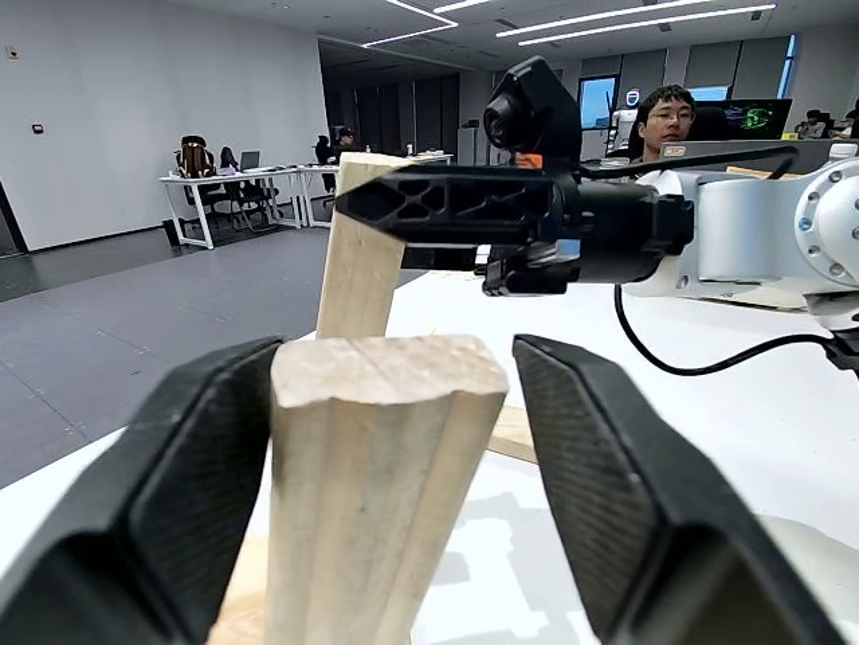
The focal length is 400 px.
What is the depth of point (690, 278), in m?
0.202
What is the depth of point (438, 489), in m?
0.091
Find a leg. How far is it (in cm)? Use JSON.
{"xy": [380, 437], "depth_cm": 7.8}
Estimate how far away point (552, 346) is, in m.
0.088
